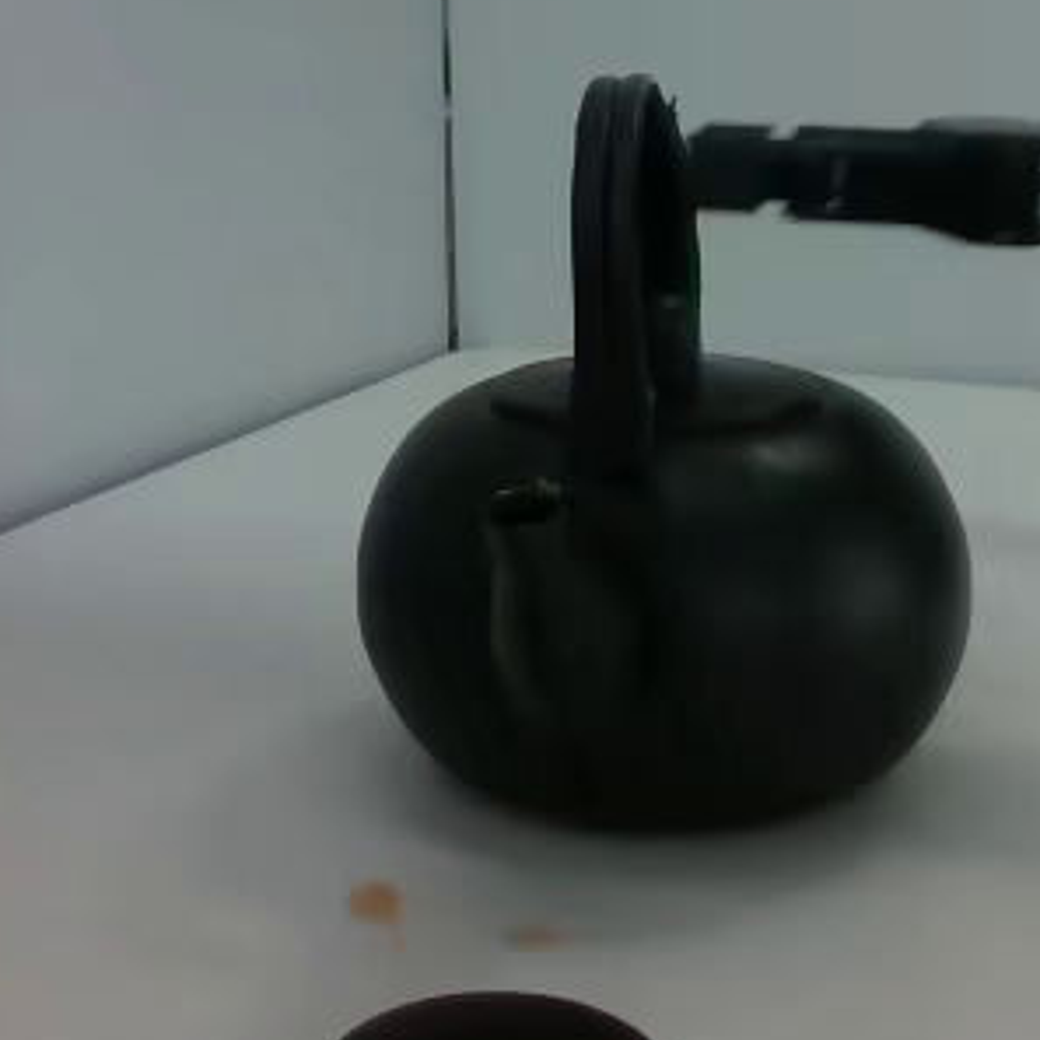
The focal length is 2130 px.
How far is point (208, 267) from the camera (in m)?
0.80
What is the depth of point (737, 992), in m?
0.39
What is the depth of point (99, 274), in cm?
74.2
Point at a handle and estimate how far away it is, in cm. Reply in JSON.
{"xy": [628, 229], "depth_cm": 41.3}
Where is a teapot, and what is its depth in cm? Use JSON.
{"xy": [670, 614], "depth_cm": 40.9}
